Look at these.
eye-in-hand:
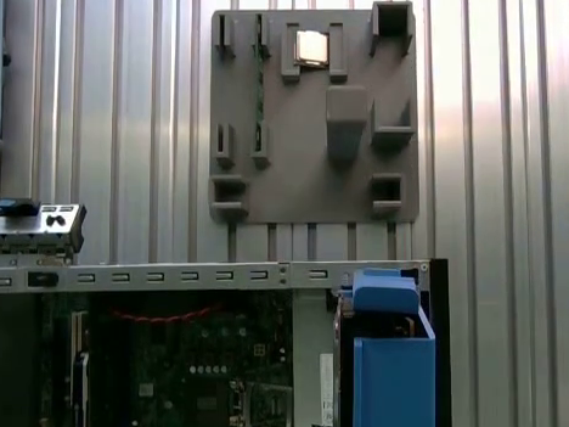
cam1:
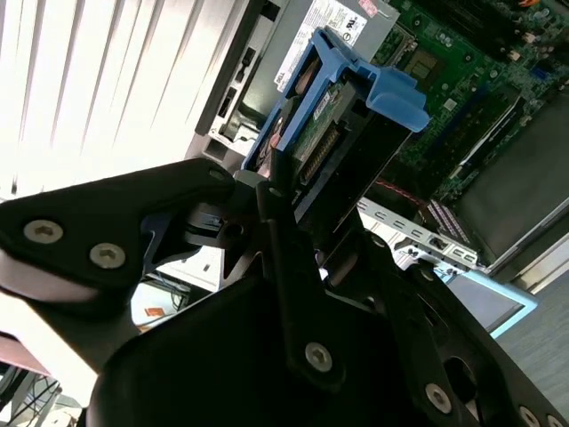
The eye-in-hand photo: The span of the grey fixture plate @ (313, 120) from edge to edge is 20.2 centimetres.
